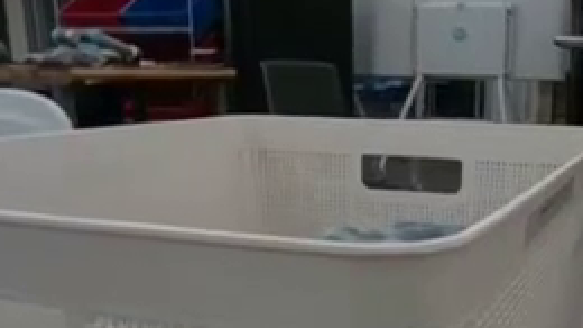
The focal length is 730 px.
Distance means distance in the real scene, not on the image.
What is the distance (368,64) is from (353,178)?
4.73 meters

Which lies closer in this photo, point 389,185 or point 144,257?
point 144,257

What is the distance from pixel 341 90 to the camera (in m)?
3.45

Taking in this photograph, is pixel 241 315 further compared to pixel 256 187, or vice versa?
pixel 256 187

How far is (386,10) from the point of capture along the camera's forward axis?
5139 millimetres

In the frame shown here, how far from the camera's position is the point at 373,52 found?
5.19 metres

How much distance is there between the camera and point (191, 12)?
4804 millimetres

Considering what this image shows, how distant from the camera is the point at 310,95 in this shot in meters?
3.36

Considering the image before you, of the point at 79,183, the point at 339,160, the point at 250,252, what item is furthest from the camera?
the point at 339,160

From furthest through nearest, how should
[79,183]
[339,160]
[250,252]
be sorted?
[339,160] → [79,183] → [250,252]

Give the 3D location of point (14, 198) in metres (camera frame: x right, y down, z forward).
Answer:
(-0.141, 0.020, 0.423)

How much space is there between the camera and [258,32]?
3.82m

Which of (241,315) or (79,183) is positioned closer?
(241,315)

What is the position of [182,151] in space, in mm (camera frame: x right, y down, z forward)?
(-73, -7, 545)

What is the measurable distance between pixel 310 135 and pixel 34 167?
206mm

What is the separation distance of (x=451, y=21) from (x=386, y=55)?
1.694 feet

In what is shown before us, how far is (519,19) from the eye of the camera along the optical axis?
15.667ft

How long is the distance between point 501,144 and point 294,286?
0.36 m

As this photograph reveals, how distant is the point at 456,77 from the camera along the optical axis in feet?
16.18

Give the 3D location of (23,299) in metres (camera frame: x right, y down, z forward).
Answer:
(-0.070, 0.037, 0.211)

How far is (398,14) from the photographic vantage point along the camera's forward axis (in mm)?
5103

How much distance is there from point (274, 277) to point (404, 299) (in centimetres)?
3.0

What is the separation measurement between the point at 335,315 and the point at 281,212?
427 mm
